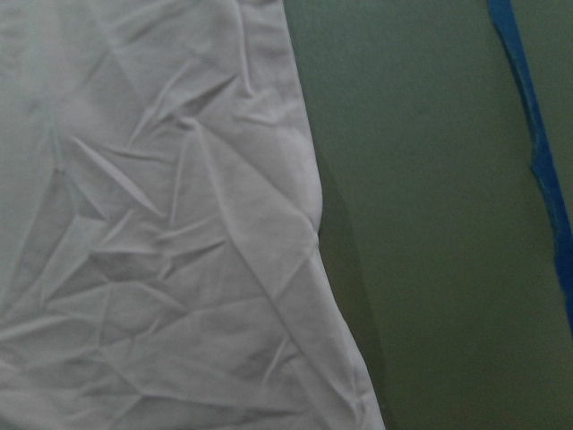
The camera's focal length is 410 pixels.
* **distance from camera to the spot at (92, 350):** 18 cm.
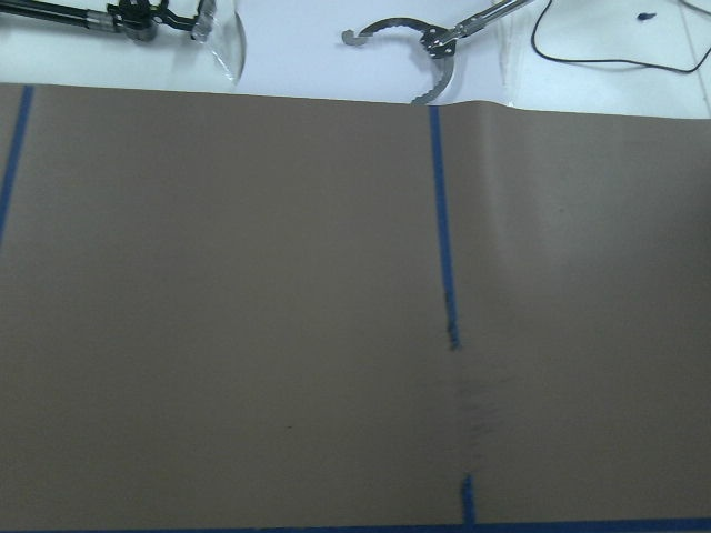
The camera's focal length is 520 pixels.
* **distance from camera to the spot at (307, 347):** 45 cm.
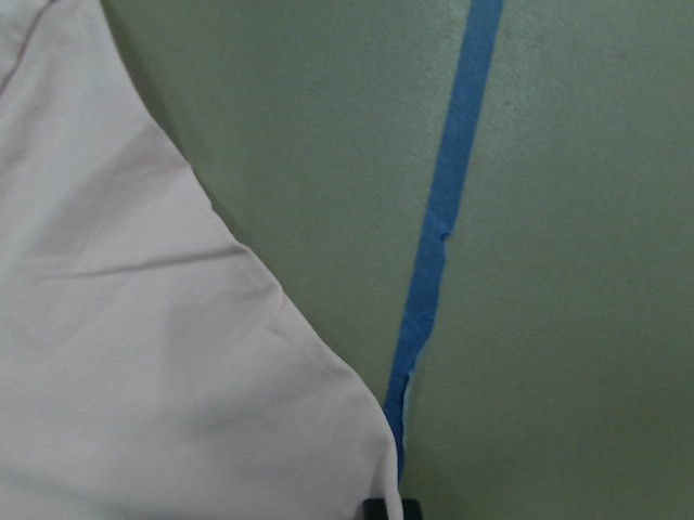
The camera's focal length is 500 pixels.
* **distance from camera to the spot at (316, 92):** 19 cm.
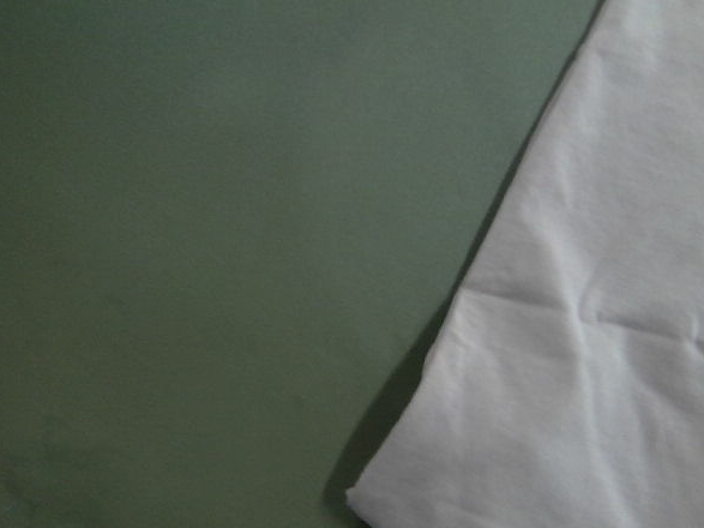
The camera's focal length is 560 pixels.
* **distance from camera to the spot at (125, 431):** 16 cm.
